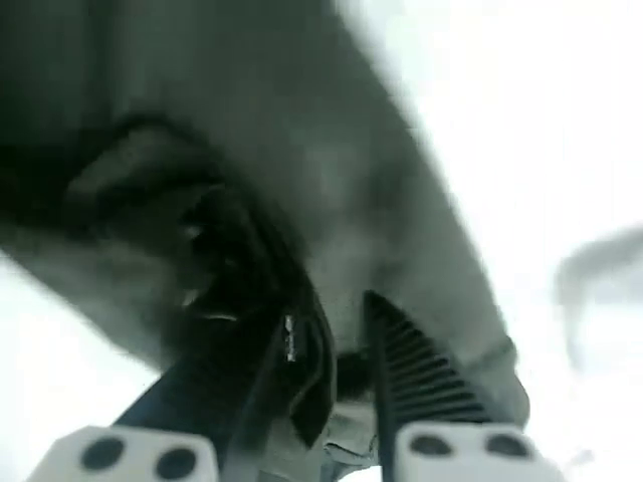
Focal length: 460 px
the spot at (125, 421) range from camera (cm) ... 8
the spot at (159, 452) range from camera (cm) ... 7
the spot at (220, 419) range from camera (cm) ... 8
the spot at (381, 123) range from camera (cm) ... 13
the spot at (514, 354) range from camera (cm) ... 17
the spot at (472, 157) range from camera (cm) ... 15
